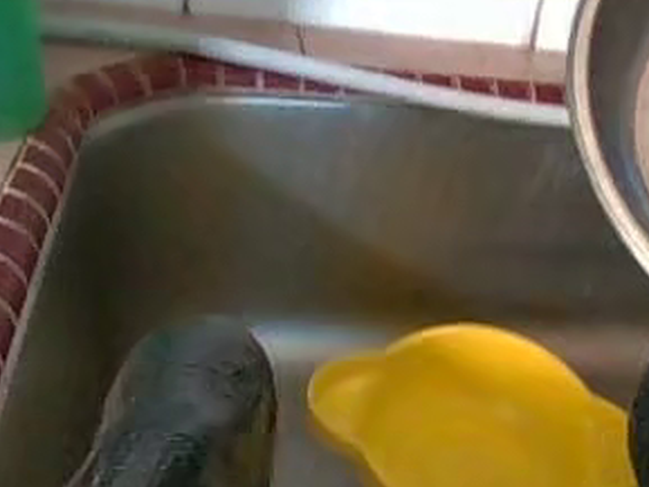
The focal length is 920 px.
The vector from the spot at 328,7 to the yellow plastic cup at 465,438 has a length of 9.5 inches.
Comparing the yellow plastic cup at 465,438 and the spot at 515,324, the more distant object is the spot at 515,324.
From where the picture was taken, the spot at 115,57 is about 16.4 inches away.
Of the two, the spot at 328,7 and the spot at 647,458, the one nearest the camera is the spot at 647,458.
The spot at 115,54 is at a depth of 16.4 inches.
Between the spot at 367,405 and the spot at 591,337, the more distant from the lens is the spot at 591,337.
